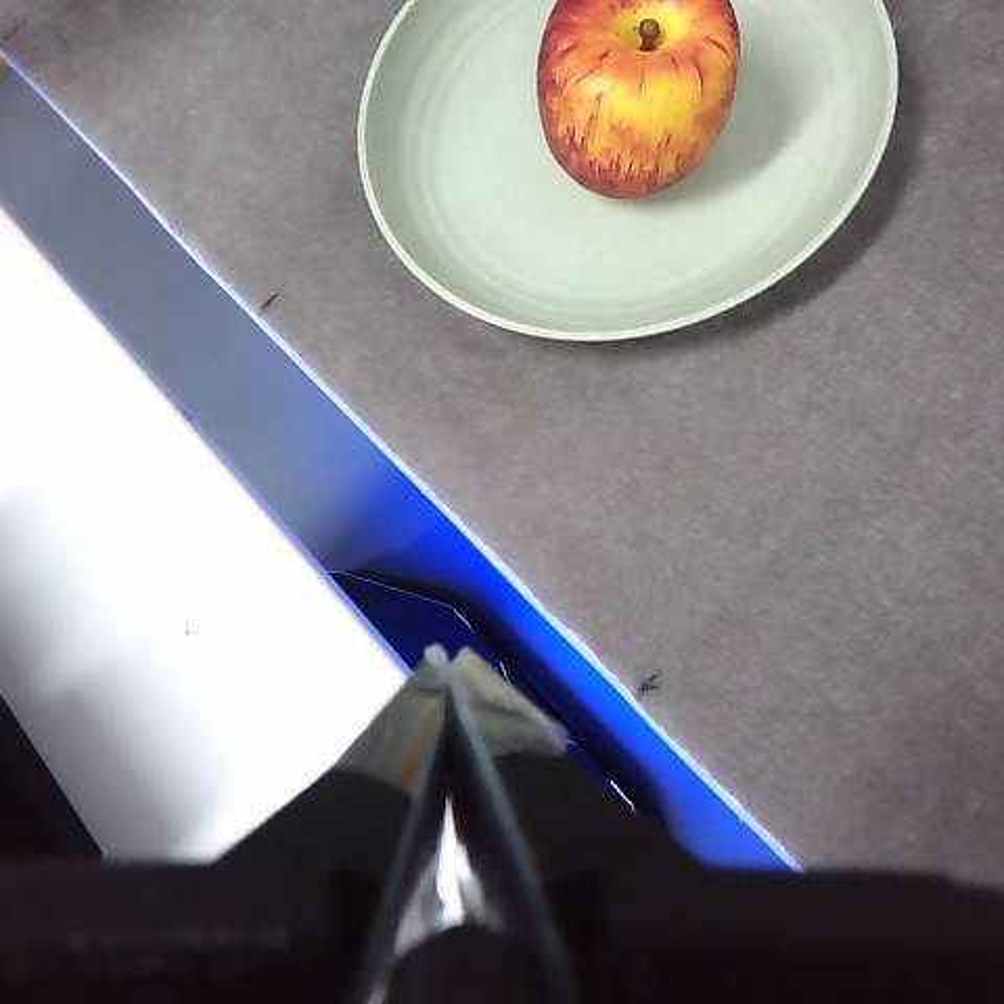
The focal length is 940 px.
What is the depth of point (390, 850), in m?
0.082
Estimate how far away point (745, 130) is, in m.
0.365
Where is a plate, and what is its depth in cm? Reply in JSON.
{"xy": [473, 203], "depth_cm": 38.5}
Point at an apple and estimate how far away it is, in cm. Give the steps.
Position in the image: (636, 74)
Edges: (540, 99), (733, 99)
Size in the image = 733 - 540 = 193 px
Real size ≈ 6.5 cm
Depth = focal length * real size / size in the image = 940 * 6.5 / 193 = 31.7 cm
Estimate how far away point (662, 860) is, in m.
0.077
